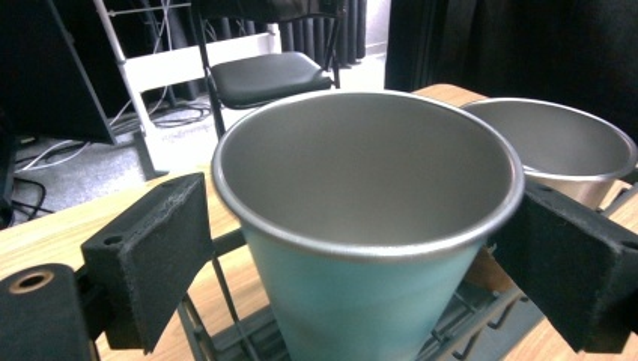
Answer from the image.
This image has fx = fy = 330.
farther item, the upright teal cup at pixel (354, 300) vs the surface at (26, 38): surface at (26, 38)
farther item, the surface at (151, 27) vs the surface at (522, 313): surface at (151, 27)
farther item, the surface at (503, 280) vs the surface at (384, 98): surface at (503, 280)
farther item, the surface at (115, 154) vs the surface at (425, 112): surface at (115, 154)
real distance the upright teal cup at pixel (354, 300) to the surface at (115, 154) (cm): 180.9
